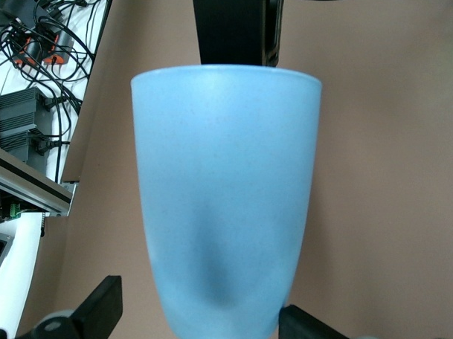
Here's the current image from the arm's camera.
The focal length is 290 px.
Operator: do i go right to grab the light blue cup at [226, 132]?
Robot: Yes.
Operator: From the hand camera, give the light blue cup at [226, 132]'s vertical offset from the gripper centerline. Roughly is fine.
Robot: 8 cm up.
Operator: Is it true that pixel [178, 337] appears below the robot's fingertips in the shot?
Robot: Yes.
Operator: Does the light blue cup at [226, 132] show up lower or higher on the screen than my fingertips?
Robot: Higher.
